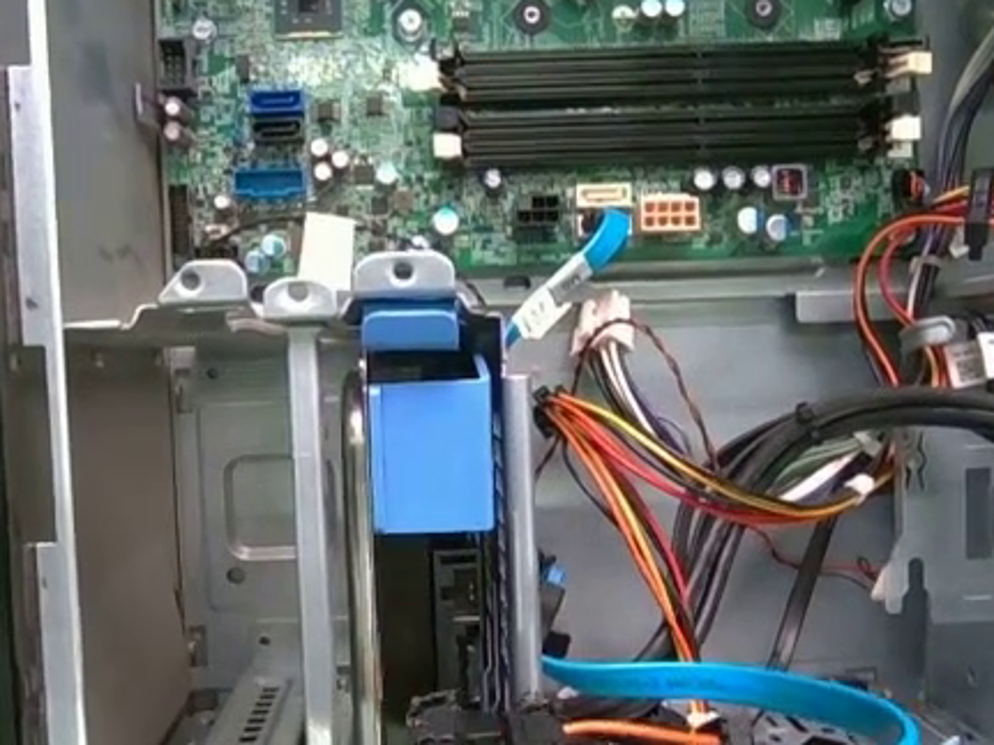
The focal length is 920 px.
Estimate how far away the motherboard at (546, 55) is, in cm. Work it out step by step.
Physical size ≈ 24.1 cm
Edges: (160, 55), (921, 55)
Apparent size = 921 - 160 = 761 px
Distance from the camera = focal length · physical size / apparent size = 920 · 24.1 / 761 = 29.1 cm
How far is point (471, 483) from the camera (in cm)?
16.2
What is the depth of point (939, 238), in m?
0.288
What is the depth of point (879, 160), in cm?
30.3
